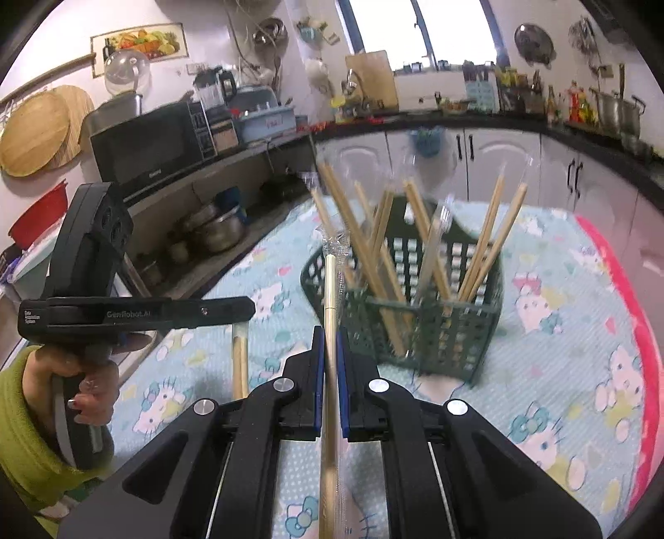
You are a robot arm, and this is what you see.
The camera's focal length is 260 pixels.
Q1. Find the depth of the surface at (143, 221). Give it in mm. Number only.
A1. 926

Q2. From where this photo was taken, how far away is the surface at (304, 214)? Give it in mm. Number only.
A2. 675

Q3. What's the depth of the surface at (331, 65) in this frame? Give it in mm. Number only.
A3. 1441

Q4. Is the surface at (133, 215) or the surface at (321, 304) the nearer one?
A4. surface at (321, 304)

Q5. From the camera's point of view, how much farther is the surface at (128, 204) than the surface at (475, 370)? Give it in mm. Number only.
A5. 395

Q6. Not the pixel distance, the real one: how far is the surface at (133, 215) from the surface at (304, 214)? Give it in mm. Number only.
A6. 541

